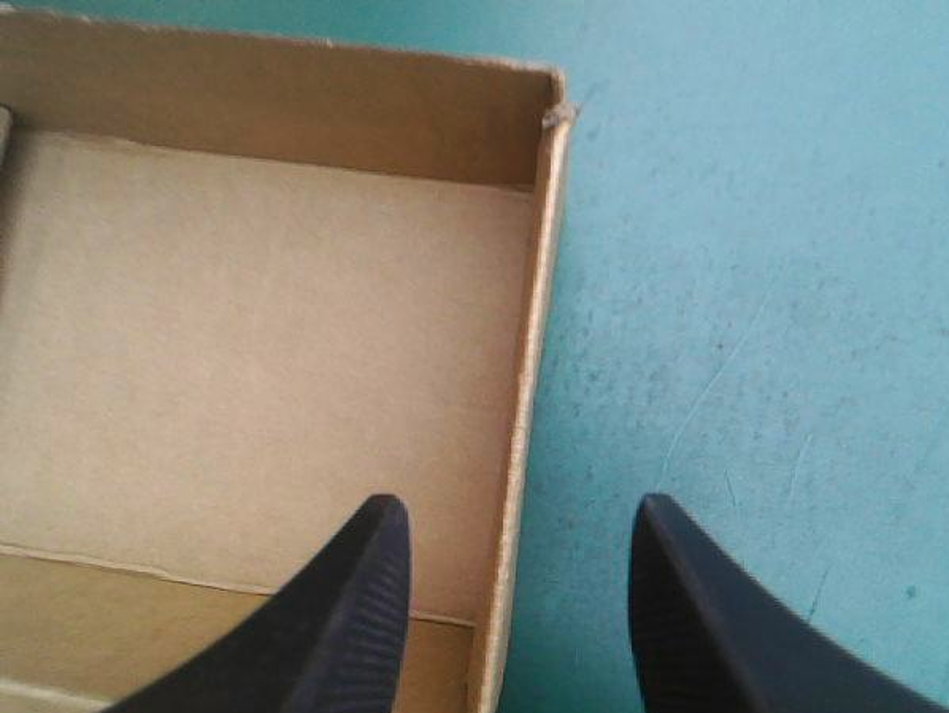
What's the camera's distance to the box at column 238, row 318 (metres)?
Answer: 0.322m
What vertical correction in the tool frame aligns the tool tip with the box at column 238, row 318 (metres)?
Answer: down: 0.031m
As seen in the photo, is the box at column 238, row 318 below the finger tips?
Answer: no
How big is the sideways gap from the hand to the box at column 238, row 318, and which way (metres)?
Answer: left: 0.111m
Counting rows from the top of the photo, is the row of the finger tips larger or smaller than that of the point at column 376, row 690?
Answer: smaller
